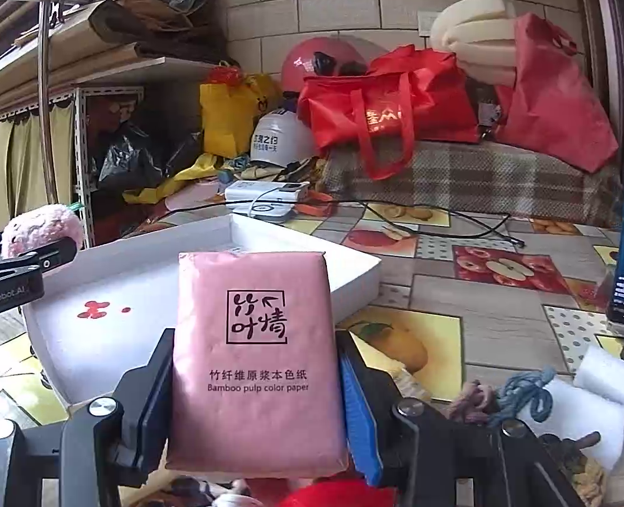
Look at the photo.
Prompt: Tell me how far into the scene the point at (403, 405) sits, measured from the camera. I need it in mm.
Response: 79 mm

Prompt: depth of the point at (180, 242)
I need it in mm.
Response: 453 mm

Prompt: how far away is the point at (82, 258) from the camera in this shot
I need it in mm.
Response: 358 mm

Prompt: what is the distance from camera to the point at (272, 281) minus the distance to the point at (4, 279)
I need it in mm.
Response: -34 mm

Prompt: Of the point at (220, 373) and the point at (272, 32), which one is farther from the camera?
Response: The point at (272, 32)

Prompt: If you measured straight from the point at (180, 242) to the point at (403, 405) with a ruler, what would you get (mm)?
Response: 424 mm

